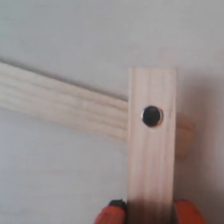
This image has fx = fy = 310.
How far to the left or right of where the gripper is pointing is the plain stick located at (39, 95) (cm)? Left 4.6 cm.
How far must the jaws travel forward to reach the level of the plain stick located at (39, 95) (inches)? 1.1 in.
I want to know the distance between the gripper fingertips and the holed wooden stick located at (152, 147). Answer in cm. 3.3 cm.
